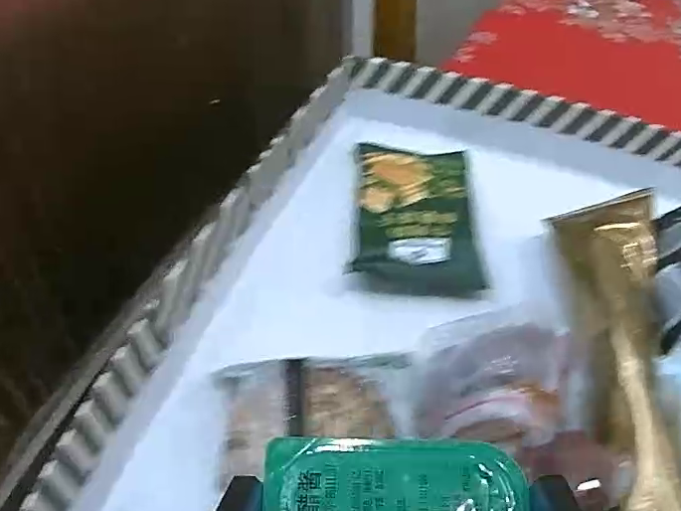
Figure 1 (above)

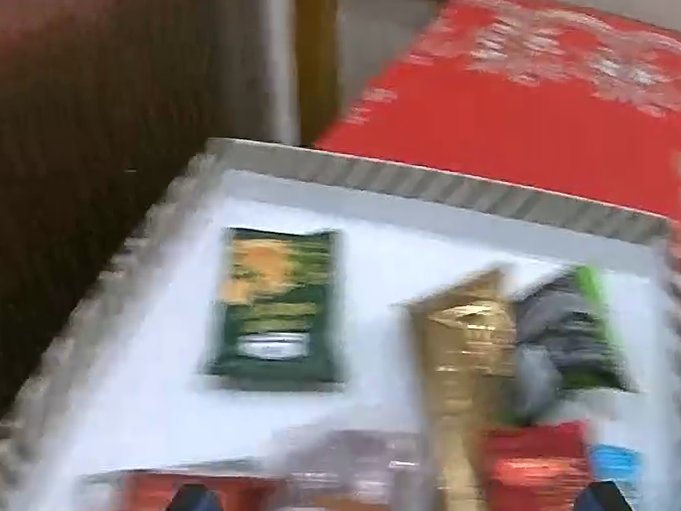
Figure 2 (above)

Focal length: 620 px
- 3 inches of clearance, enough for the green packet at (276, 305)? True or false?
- True.
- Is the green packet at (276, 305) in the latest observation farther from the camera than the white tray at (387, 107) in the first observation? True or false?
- False.
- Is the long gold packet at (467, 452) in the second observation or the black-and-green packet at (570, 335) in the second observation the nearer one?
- The long gold packet.
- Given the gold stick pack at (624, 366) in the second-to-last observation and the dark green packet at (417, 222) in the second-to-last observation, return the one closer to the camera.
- The gold stick pack.
